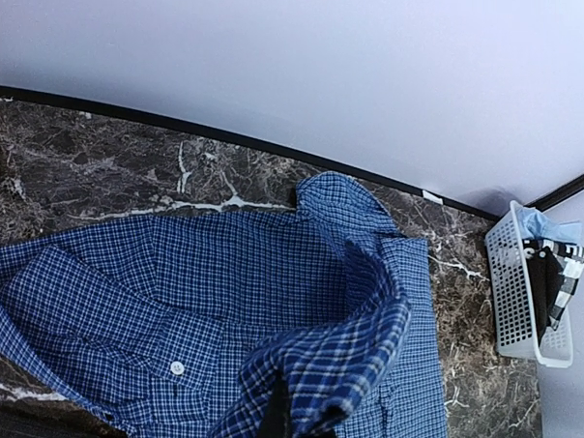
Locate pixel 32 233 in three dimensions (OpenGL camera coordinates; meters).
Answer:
(-0.254, -0.015, -0.256)

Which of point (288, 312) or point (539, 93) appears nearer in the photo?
point (288, 312)

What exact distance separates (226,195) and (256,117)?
0.121 m

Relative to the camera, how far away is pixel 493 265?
24.21 inches

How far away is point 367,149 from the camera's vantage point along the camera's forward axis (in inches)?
20.34

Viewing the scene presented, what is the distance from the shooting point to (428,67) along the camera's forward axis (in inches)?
14.33

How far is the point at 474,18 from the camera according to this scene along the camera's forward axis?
292 millimetres

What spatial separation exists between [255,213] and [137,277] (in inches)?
6.16

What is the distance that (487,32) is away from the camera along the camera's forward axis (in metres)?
0.307

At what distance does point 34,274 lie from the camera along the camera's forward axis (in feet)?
0.744

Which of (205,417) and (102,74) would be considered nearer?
(205,417)

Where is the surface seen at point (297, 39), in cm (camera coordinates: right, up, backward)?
(0.6, 19.5, -32.5)

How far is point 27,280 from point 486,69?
569mm

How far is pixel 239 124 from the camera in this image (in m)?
0.431

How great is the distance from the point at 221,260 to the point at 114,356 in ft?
0.483

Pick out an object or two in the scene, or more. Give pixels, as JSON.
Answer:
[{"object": "blue cloth", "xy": [343, 352]}]

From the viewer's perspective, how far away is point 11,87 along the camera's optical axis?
0.982 feet

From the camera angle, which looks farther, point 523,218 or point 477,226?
point 477,226
